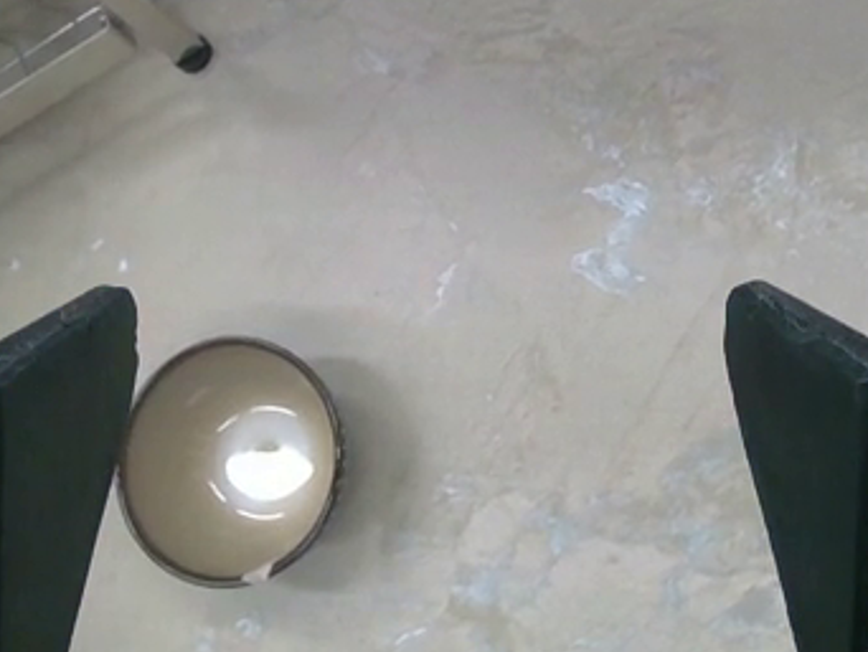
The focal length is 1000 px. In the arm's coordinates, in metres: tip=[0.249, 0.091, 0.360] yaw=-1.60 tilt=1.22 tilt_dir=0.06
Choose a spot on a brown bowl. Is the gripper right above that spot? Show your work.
Brown bowl: at (229, 452)
Spot straight below the gripper: (614, 456)
Gap right in the picture ~ -0.196 m
Gap up in the picture ~ 0.006 m
Picture right, in the arm's axes = (cos(yaw), sin(yaw)) = (cos(-1.60), sin(-1.60)) = (-0.029, -1.000)
Picture up, in the arm's axes = (-sin(yaw), cos(yaw)) = (1.000, -0.029)
Move = gap right * picture right + gap up * picture up = -0.196 * (-0.029, -1.000) + 0.006 * (1.000, -0.029) = (0.012, 0.196) m
New position = tip + move = (0.249, 0.091) + (0.012, 0.196) = (0.261, 0.287) m
Length of the move = sqrt(0.012**2 + 0.196**2) = 0.196 m
Lined up (within 0.02 m)? 0.196 >= 0.02, so no
